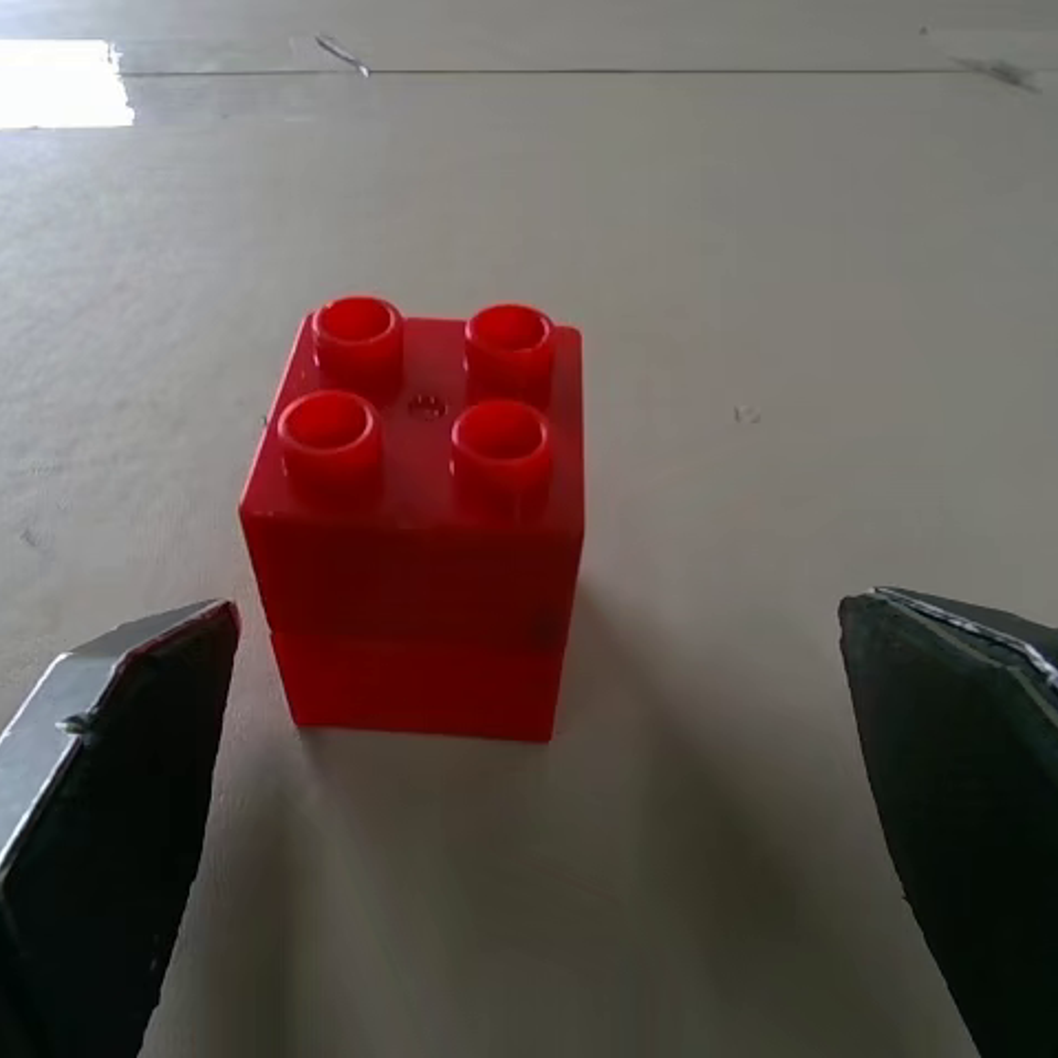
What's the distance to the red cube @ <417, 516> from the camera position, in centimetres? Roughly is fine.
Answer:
9 centimetres
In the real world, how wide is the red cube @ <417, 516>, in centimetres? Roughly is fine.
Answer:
3 centimetres
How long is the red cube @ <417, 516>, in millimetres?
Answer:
50 millimetres
